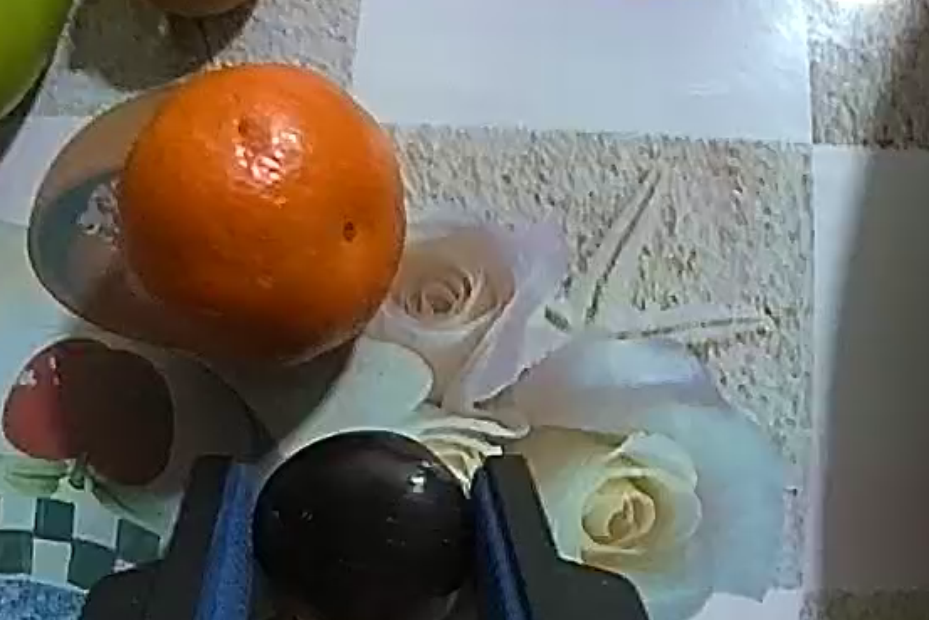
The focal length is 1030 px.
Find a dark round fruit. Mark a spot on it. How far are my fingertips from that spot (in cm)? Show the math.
Where the fingertips would meet: pixel (356, 507), depth ≈ 12.9 cm
Dark round fruit: pixel (367, 526), depth ≈ 11.4 cm
Forward = object depth - fingertip depth = 11.4 - 12.9 = -1.5 cm
Right of the fingertips ≈ 0.1 cm
Down from the fingertips ≈ -0.2 cm
Straight-line distance = √(forward² + right² + down²) = √((-1.5)² + 0.1² + (-0.2)²) = 1.5 cm
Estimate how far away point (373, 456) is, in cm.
11.8
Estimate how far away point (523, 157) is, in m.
0.142
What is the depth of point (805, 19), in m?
0.139
